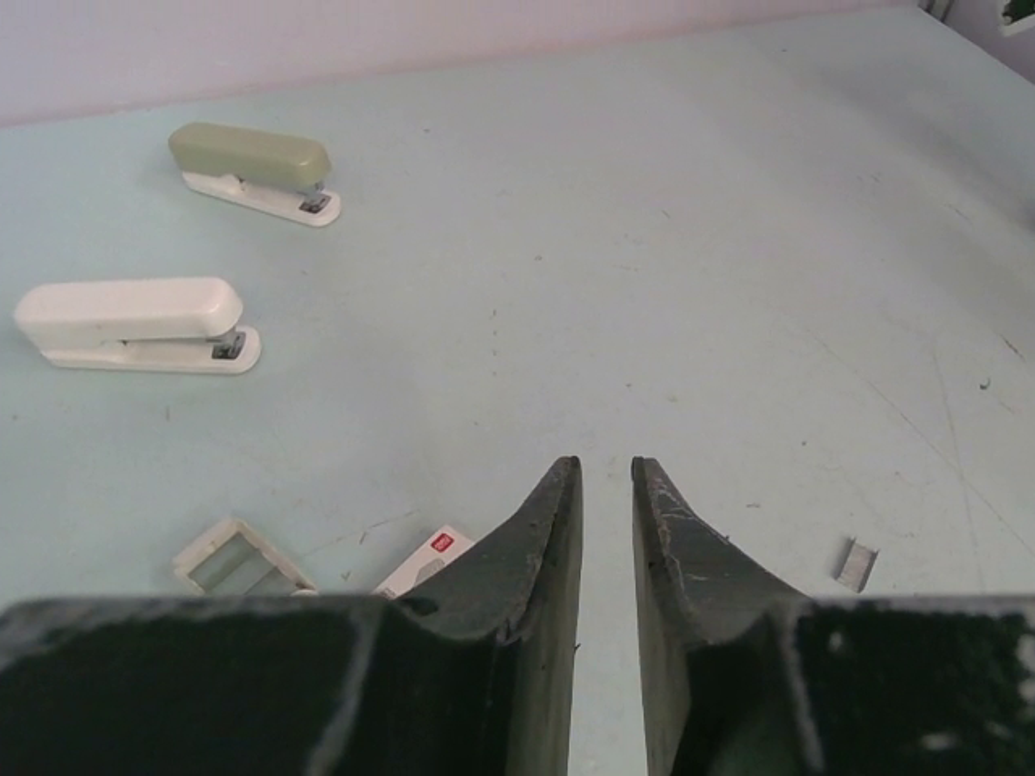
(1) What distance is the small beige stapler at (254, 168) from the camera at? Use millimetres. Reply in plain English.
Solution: I'd estimate 426 millimetres.
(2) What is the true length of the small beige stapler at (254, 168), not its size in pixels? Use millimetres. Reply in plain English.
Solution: close to 103 millimetres
